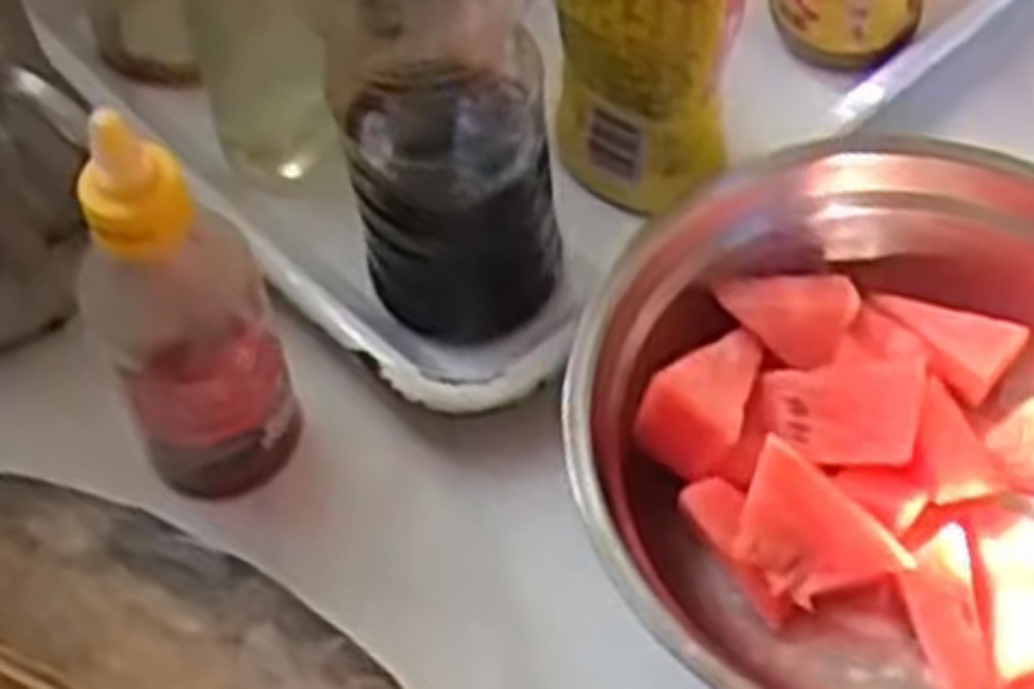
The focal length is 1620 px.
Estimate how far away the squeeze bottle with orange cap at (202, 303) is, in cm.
53.9
